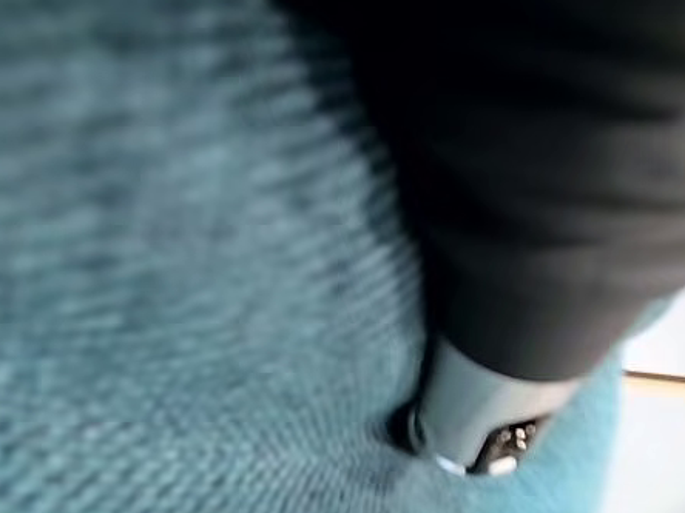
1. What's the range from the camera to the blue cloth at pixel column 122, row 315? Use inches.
About 2.1 in.
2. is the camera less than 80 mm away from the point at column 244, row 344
yes
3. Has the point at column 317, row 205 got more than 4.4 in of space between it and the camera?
no
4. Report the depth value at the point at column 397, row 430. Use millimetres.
I'd estimate 91 mm.
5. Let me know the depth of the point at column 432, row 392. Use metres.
It's about 0.088 m away.
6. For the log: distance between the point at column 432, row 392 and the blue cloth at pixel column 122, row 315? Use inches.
2.3 in or so.
